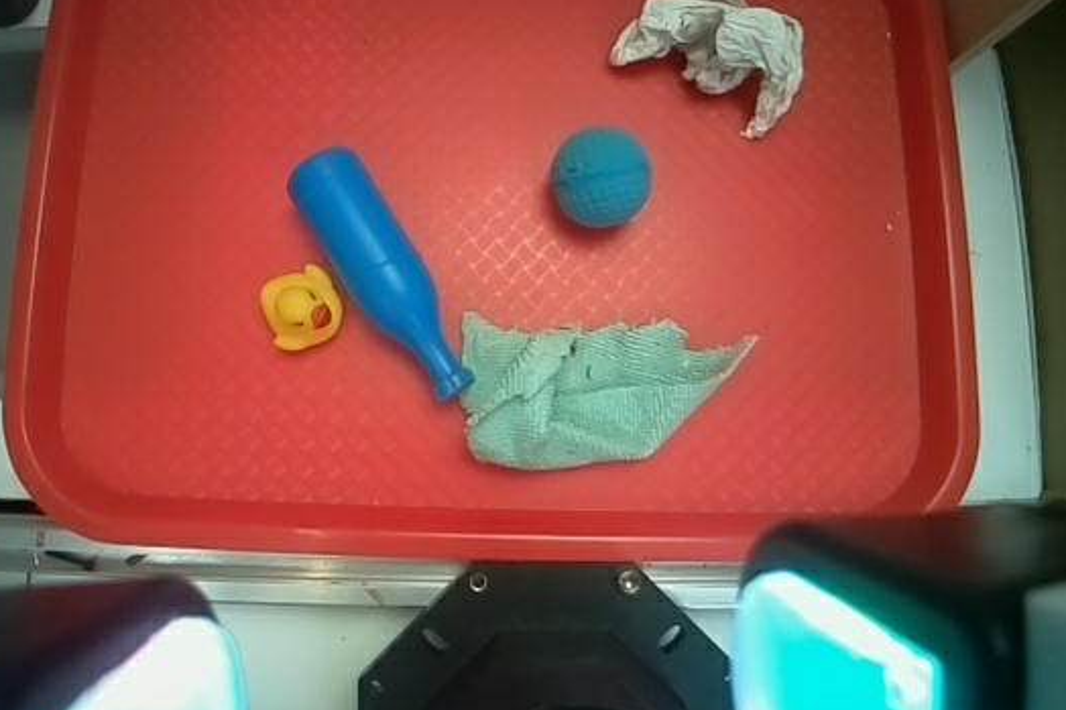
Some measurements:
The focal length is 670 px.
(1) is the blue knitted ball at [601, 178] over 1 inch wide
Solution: yes
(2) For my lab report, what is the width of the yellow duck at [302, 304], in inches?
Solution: Just about 1.3 inches.
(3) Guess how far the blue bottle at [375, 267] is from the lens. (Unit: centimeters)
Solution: Estimated at 26.9 centimeters.
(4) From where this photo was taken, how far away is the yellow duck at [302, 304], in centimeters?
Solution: Its depth is about 28.2 centimeters.
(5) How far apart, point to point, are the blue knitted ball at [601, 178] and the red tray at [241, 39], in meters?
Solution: Looks like 0.179 meters.
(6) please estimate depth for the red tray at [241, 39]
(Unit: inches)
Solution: Estimated at 11.9 inches.
